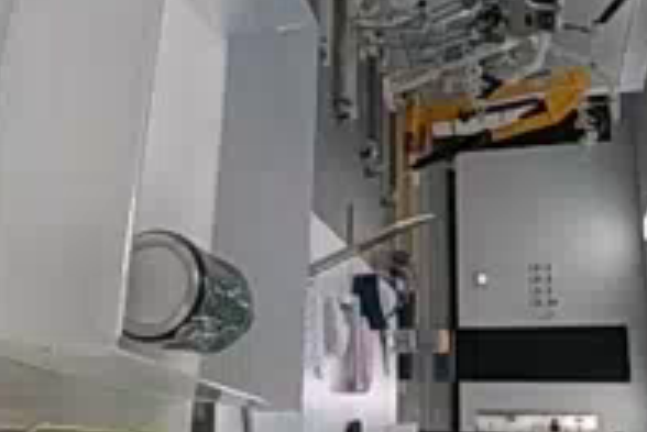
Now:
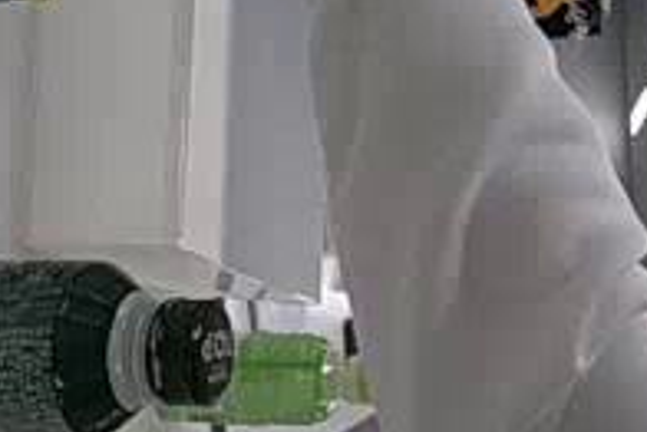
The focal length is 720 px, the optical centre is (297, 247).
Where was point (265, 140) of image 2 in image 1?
[255, 234]
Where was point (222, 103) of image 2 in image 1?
[213, 197]
